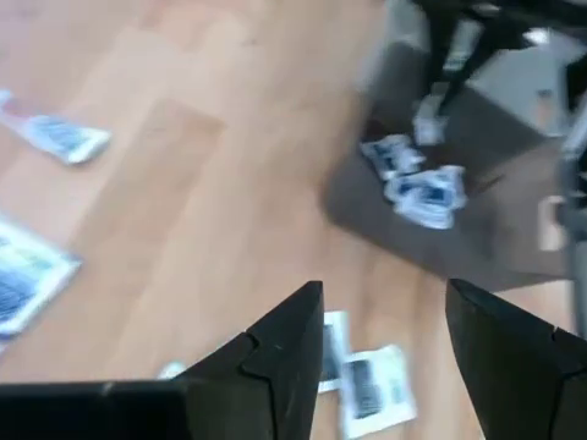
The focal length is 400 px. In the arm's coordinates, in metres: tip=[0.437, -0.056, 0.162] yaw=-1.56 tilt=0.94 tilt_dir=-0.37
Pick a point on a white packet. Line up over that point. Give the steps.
White packet: at (66, 139)
Going straight down, the gripper lands at: (239, 370)
Error right in the picture: about -0.126 m
Error up in the picture: about 0.126 m
Picture right, in the arm's axes = (cos(yaw), sin(yaw)) = (cos(-1.56), sin(-1.56)) = (0.011, -1.000)
Picture up, in the arm's axes = (-sin(yaw), cos(yaw)) = (1.000, 0.011)
Move = error right * picture right + error up * picture up = -0.126 * (0.011, -1.000) + 0.126 * (1.000, 0.011) = (0.125, 0.127) m
Target = tip + move = (0.437, -0.056) + (0.125, 0.127) = (0.562, 0.071) m
Distance to move = sqrt(0.125^2 + 0.127^2) = 0.178 m
Lined up already (within 0.02 m)? 0.178 >= 0.02, so no
